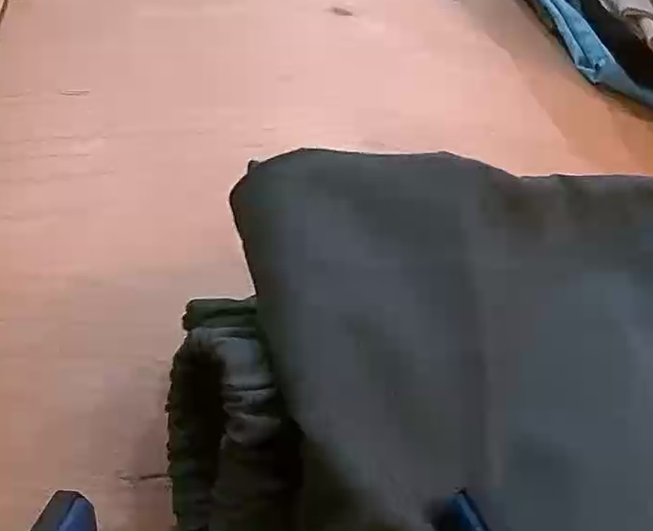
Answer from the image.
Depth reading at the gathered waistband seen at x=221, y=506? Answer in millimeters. Roughly 100 mm from the viewpoint.
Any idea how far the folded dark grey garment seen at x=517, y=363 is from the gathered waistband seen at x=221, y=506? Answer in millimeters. Estimated: 77 mm.
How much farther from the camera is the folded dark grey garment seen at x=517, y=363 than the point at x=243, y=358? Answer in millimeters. It's 29 mm farther away.
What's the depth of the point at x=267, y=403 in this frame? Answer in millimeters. Roughly 102 mm from the viewpoint.
